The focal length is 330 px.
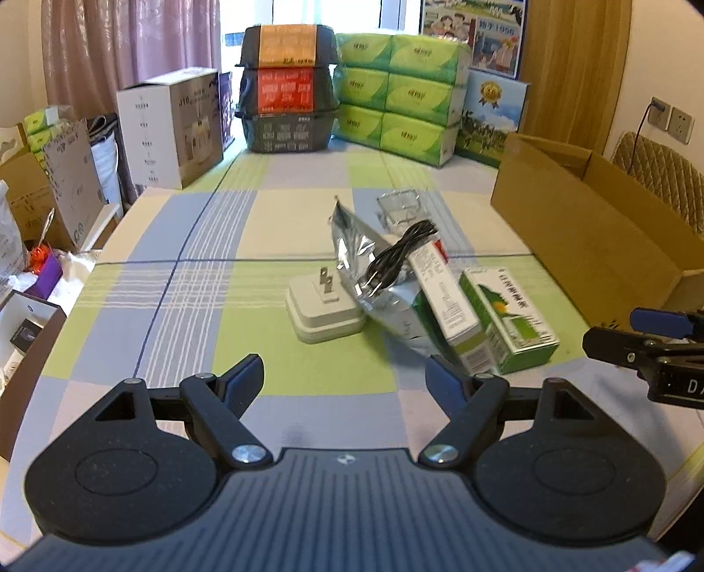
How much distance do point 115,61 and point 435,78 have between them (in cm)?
143.5

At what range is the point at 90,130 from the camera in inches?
37.93

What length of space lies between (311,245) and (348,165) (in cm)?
25.4

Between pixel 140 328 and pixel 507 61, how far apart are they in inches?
30.50

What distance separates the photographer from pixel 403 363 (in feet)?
0.865

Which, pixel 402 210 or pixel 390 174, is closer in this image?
pixel 402 210

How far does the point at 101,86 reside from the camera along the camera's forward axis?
103.2cm

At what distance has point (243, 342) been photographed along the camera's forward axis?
0.272m

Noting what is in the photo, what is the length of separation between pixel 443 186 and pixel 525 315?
12.94 inches

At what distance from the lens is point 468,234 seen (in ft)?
1.394

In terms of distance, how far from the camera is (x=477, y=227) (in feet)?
1.448

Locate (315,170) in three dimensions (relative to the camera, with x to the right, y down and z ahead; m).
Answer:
(-0.054, -0.192, 0.550)

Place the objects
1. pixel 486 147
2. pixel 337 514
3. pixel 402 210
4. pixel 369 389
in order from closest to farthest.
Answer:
pixel 337 514 → pixel 369 389 → pixel 402 210 → pixel 486 147

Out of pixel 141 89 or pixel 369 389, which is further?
pixel 141 89

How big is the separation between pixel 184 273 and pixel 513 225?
0.448m

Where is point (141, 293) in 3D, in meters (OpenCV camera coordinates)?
(-0.220, 0.014, 0.305)

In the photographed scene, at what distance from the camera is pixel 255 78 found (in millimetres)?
494

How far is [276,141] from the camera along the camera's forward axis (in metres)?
0.579

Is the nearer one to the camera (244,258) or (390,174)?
(244,258)

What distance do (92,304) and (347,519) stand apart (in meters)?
0.371

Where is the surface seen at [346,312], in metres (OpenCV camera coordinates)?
(0.000, 0.027, 0.272)

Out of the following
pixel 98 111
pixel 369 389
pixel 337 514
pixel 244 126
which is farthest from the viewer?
pixel 98 111

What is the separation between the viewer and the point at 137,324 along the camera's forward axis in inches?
10.75
